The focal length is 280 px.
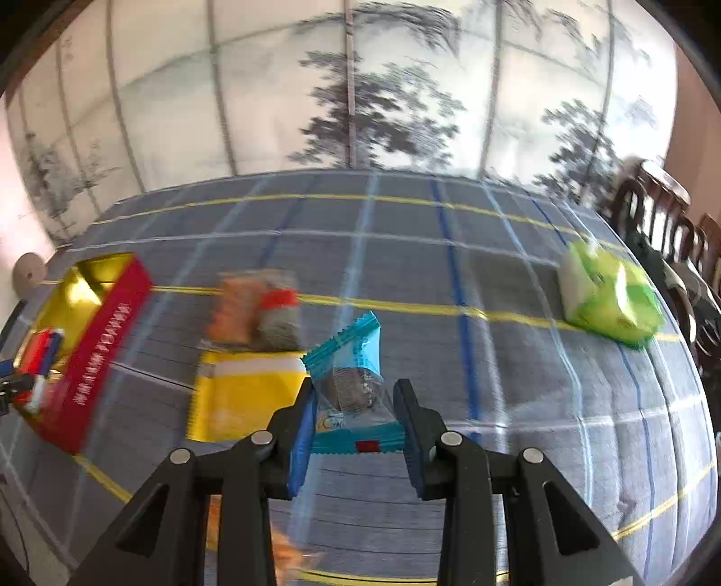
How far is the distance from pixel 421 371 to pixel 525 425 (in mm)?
92

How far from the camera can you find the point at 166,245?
0.336 m

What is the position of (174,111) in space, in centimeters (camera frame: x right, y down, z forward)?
(-71.1, -78.9, 69.3)

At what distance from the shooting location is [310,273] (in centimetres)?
27.8

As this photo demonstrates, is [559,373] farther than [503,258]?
No

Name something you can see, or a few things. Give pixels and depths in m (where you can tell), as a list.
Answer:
- teal snack packet [349, 383]: 0.104 m
- gold tin [90, 289]

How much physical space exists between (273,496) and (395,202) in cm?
39.2

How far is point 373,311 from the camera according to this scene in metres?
0.242

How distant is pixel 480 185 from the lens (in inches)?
17.61

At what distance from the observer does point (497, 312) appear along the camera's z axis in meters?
0.238

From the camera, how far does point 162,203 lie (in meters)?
0.454

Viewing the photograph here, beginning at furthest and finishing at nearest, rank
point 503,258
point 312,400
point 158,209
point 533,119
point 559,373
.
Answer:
1. point 533,119
2. point 158,209
3. point 503,258
4. point 559,373
5. point 312,400

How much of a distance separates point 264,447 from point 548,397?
0.210 metres

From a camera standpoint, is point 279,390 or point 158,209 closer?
point 279,390

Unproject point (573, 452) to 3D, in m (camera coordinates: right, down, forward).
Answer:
(0.166, 0.106, 0.140)

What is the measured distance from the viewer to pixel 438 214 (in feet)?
1.182

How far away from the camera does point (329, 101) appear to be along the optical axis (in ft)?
2.326

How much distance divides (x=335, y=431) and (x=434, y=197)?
39.9 cm
